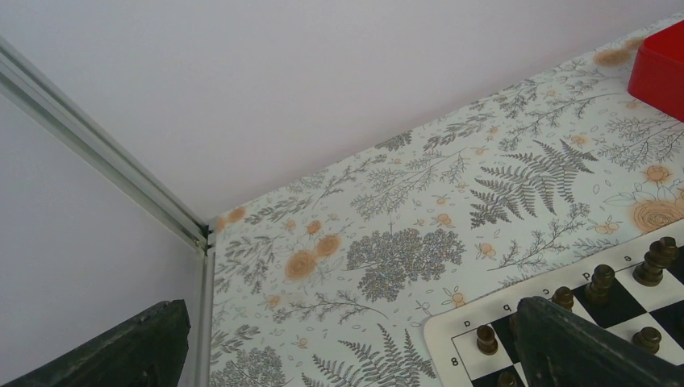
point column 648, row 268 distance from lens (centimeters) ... 27.4
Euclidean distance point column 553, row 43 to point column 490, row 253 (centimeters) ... 34.1
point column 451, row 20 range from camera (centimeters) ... 43.9
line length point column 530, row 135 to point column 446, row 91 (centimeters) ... 13.4
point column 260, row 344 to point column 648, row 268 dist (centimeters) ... 36.1
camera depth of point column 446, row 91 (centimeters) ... 50.4
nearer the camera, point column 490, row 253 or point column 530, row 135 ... point column 490, row 253
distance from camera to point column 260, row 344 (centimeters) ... 37.4
